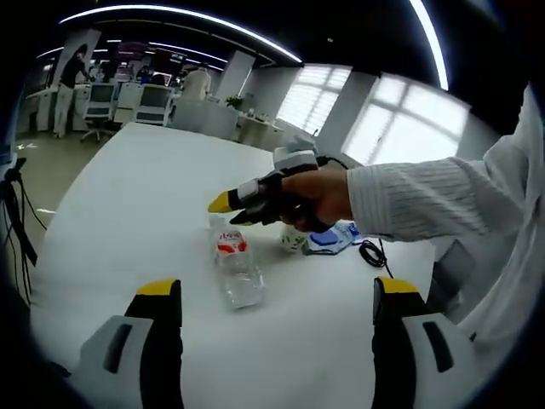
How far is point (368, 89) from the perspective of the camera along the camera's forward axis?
2.42m

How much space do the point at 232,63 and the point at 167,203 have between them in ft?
19.62

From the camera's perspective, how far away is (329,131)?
312.5cm

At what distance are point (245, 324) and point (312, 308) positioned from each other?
0.426ft

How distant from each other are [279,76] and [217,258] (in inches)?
230.45

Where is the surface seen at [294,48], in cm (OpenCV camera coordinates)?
(41.9, -388.7, 326.4)

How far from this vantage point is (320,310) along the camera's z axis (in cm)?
27.8

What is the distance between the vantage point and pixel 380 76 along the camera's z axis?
2217mm

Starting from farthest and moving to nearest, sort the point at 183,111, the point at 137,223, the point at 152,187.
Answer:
the point at 183,111 → the point at 152,187 → the point at 137,223

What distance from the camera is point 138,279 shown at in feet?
0.58

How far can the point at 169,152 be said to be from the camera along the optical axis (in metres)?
0.54

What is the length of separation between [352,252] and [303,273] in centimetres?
23.4

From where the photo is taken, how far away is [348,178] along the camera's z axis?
197 millimetres

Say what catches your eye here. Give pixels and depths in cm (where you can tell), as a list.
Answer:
- white table (128, 196): 28.5 cm
- clear water bottle (234, 266)
- black cable coil (367, 251)
- paper cup (293, 239): 36.4 cm

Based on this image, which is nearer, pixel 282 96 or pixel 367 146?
pixel 367 146

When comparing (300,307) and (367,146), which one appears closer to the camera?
(300,307)

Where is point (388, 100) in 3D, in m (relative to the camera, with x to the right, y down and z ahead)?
(1.815, -1.672, 2.163)

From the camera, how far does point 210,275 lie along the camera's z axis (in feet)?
0.83
